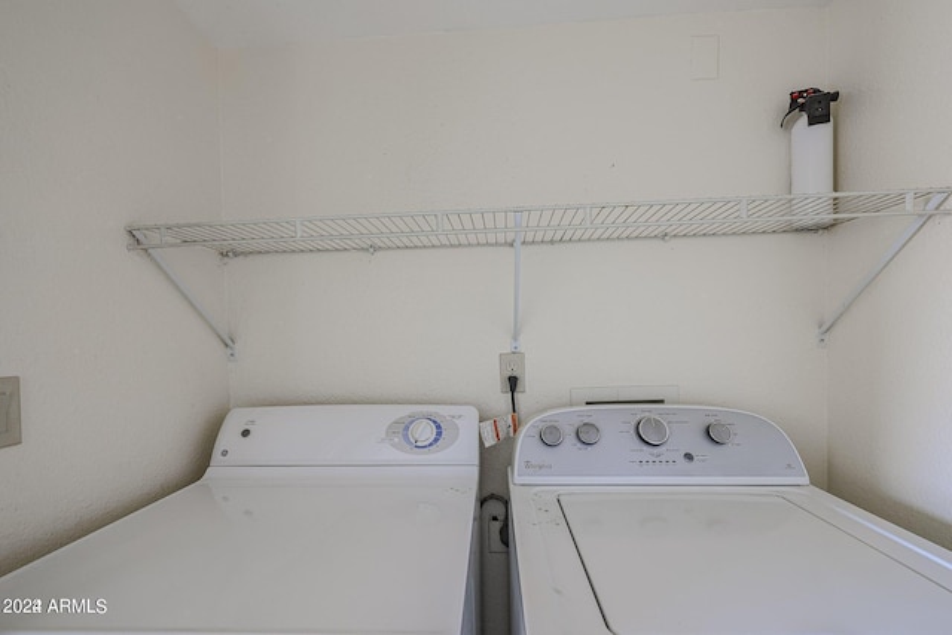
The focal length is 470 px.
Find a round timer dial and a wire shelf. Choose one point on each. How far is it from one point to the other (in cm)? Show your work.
Round timer dial: at (423, 433), depth ≈ 96.8 cm
Wire shelf: at (537, 223), depth ≈ 107.5 cm
Gap across the image ≈ 51.7 cm
Depth gap = 107.5 − 96.8 = 10.7 cm
Distance = √(gap across the image² + depth gap²) = √(51.7² + 10.7²) = 52.8 cm
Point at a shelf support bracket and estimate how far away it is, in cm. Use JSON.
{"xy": [884, 262], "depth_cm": 86.6}
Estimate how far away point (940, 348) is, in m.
0.780
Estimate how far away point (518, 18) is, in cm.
105.4
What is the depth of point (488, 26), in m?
1.075
